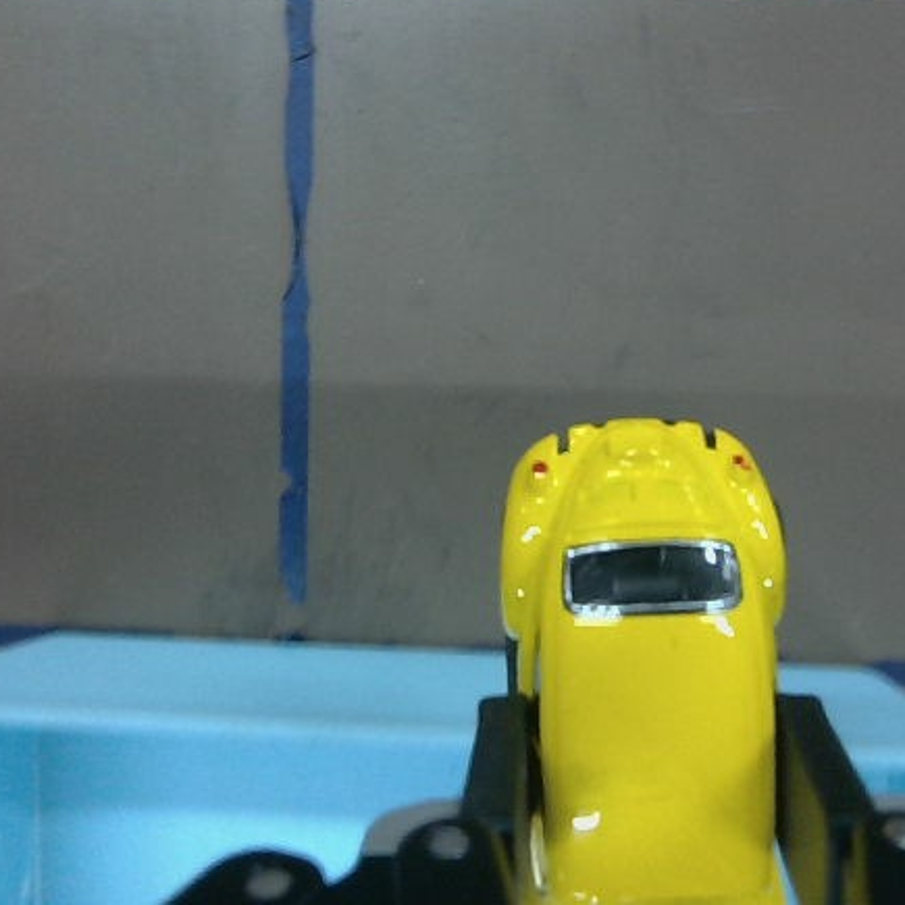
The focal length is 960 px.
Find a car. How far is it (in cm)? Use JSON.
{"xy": [641, 546], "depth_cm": 14.6}
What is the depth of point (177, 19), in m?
0.340
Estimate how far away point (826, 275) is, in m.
0.329
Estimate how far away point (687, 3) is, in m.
0.330
